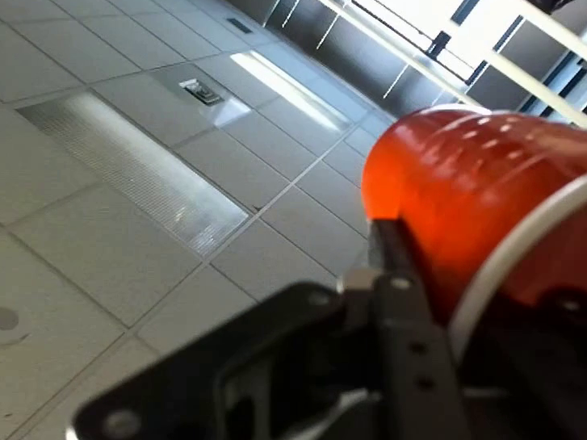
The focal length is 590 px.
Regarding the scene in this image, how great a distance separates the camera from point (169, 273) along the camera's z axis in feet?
8.39

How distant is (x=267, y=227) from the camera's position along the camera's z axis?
325.6cm

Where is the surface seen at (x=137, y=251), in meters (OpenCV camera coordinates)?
(-0.675, 0.136, 2.553)

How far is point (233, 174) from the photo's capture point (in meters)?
3.47

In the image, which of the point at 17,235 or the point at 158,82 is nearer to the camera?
the point at 17,235

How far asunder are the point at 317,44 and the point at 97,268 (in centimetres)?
452.2

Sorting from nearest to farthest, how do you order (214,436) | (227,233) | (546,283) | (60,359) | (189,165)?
(214,436) < (546,283) < (60,359) < (227,233) < (189,165)

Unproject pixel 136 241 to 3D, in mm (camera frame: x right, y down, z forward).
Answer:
(-690, 95, 2596)

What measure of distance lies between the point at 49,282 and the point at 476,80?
15.745ft

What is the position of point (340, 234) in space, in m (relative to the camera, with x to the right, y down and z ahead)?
(0.286, 0.088, 3.650)

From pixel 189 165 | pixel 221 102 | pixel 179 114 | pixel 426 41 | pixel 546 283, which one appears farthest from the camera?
pixel 426 41

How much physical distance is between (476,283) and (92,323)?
219.7cm

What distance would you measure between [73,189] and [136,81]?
1288mm

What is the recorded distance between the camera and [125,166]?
2.96 m

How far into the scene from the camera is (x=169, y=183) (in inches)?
119.95

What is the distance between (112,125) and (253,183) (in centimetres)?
86.5

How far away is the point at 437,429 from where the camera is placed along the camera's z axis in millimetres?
79

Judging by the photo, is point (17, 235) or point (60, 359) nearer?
point (60, 359)

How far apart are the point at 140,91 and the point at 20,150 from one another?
3.692ft

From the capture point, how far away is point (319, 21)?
6.14 m

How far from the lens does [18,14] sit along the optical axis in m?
3.52

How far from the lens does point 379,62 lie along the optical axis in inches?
241.47

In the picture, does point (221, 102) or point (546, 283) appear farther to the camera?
point (221, 102)
